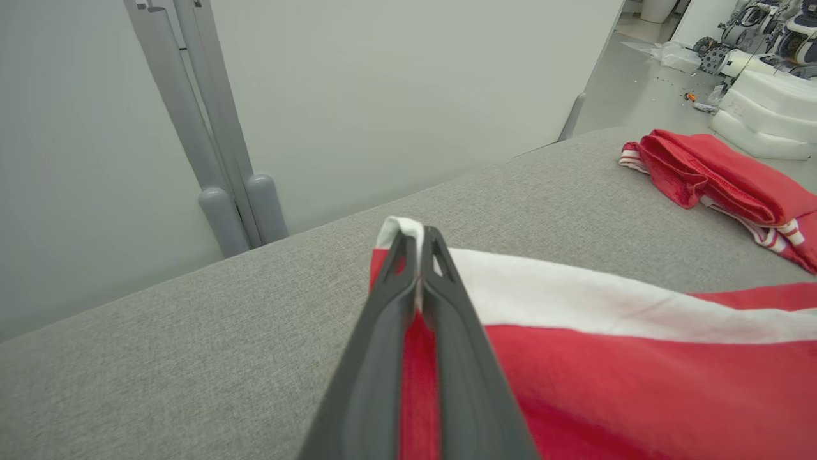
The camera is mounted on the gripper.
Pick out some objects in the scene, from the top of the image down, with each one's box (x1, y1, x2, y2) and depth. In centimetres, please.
- white partition panel: [212, 0, 622, 233]; 50.1 cm
- white plastic bag: [622, 42, 701, 73]; 264.2 cm

